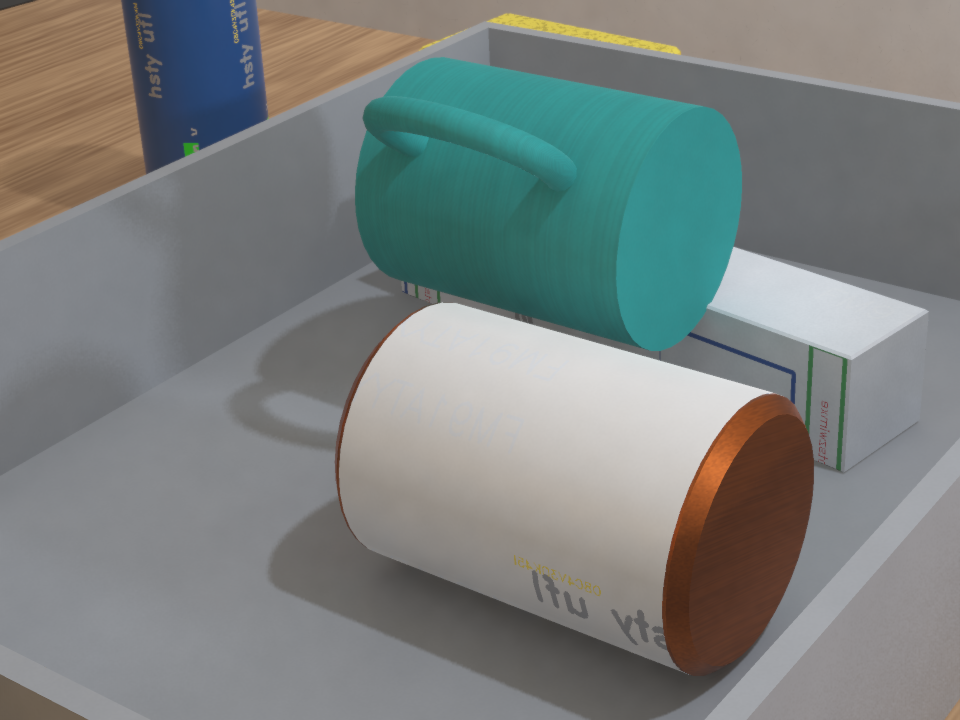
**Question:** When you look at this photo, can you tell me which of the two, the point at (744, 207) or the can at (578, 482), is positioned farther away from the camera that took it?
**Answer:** the point at (744, 207)

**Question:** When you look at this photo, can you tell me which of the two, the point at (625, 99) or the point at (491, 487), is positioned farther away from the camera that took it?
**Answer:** the point at (625, 99)

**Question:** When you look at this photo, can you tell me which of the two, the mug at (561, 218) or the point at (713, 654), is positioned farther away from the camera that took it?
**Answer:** the mug at (561, 218)

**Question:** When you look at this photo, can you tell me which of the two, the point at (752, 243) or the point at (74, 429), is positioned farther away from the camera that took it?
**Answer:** the point at (752, 243)

